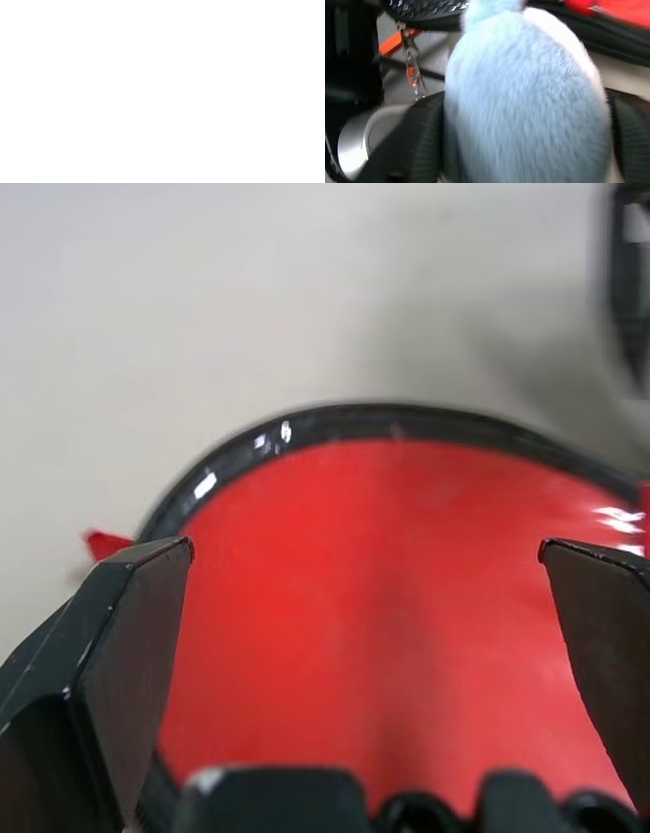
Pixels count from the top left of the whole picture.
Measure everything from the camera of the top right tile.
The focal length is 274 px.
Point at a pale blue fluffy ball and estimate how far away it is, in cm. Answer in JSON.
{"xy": [527, 136], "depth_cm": 7.5}
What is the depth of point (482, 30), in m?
0.089
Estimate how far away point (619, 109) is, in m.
0.083
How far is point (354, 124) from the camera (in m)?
0.281
